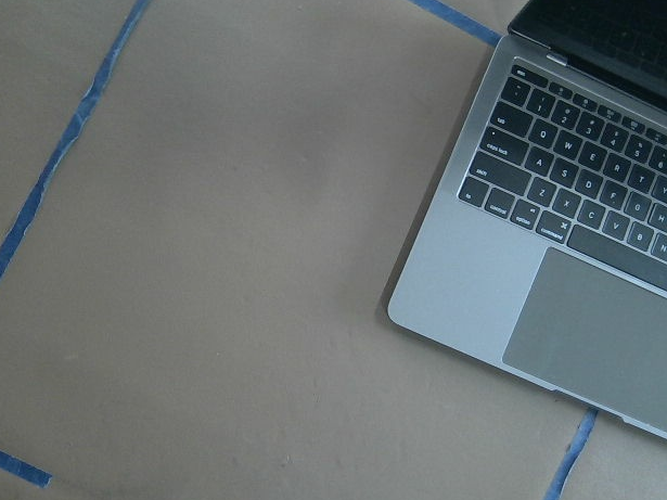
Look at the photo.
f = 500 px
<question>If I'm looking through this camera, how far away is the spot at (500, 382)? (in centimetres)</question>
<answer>Roughly 34 cm.</answer>
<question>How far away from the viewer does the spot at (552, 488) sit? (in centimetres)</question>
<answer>Estimated at 34 cm.</answer>
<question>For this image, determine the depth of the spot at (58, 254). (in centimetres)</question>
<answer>Estimated at 33 cm.</answer>
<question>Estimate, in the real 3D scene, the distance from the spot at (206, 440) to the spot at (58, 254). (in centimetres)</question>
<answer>15 cm</answer>
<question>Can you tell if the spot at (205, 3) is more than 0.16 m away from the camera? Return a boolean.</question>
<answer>true</answer>
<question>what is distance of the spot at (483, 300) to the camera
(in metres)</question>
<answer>About 0.34 m.</answer>
